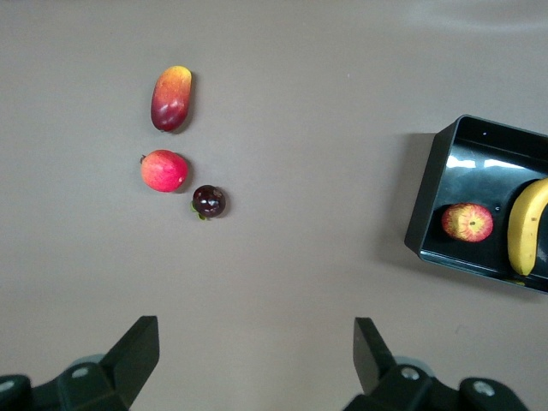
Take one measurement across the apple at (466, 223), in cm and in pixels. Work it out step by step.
True size: about 6.5 cm
Edges: (464, 240), (470, 203)
Size in pixels = sqrt((470 - 464)^2 + (240 - 203)^2) = 37 px
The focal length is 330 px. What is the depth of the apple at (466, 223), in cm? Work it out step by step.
Distance = focal length * true size / size in pixels = 330 * 6.5 / 37 = 58.0 cm
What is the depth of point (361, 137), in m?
0.625
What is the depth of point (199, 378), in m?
0.668
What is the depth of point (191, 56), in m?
0.631
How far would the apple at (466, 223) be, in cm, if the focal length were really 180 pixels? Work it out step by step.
Distance = focal length * true size / size in pixels = 180 * 6.5 / 37 = 31.6 cm
